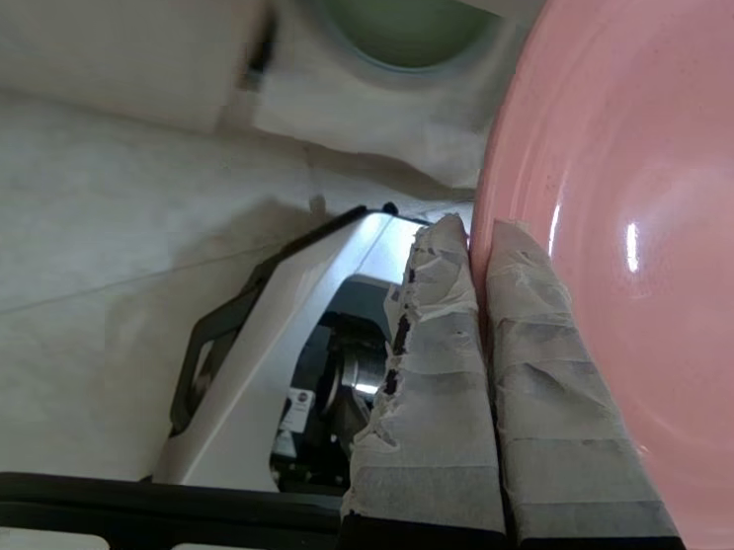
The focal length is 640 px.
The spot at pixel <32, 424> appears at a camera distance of 104 cm.
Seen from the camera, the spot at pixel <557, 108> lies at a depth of 14 cm.
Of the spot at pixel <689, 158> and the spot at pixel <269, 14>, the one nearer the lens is the spot at pixel <689, 158>.
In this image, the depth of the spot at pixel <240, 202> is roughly 107 cm.
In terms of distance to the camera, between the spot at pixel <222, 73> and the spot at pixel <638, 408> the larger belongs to the spot at pixel <222, 73>.
